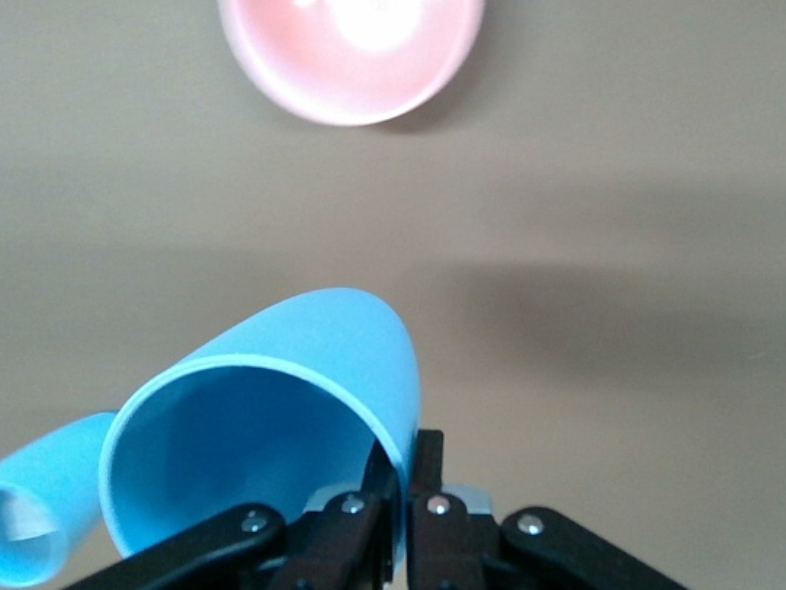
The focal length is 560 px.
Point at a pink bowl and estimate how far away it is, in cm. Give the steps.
Location: (350, 7)
Edges: (221, 17), (480, 17)
Apparent span = 480 - 221 = 259 px
True span ~ 13.9 cm
Distance from the camera = focal length * true span / apparent span = 560 * 13.9 / 259 = 30.1 cm
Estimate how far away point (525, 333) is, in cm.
38.3
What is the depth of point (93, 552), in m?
0.474
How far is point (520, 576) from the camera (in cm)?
10.6
